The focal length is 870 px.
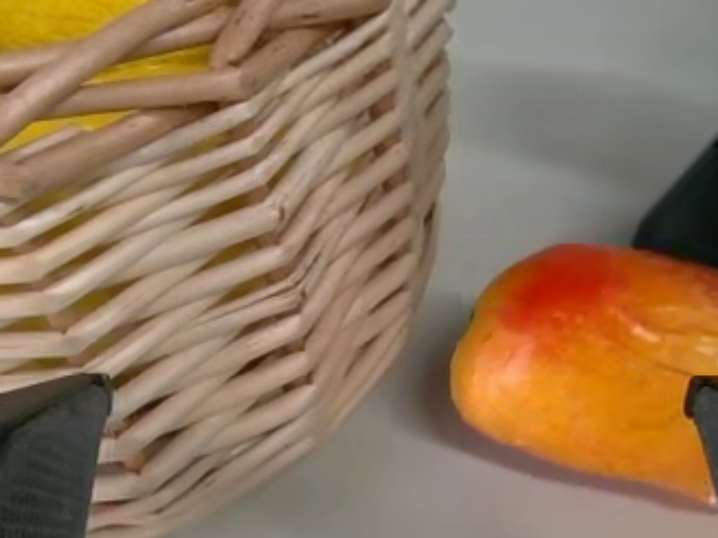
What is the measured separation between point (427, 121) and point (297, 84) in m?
0.051

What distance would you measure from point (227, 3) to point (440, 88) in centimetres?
7.2

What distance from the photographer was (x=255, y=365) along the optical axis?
16.8cm

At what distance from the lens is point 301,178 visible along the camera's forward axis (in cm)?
15.0

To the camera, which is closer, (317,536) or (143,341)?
(143,341)

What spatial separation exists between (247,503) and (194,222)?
0.241 feet

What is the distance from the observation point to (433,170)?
0.652 feet

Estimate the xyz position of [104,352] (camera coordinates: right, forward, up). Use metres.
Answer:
(-0.043, 0.143, -0.014)

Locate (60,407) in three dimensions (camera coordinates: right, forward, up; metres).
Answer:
(-0.030, 0.086, -0.014)

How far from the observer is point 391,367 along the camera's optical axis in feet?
0.701

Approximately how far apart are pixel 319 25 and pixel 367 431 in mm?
97

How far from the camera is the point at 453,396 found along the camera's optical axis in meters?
0.198

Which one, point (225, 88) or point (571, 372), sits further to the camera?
point (571, 372)

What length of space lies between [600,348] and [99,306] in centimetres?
10.3

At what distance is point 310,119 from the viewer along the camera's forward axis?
0.147 meters

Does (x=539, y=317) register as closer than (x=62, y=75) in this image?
No

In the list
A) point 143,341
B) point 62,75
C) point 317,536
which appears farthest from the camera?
point 317,536

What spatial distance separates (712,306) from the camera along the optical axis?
184 mm

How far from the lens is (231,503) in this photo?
0.184 m

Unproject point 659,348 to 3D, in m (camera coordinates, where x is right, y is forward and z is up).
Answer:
(0.062, 0.182, -0.017)

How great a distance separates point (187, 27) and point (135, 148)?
0.018 meters

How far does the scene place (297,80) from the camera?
140 mm

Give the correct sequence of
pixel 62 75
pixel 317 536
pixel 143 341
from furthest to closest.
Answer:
pixel 317 536, pixel 143 341, pixel 62 75
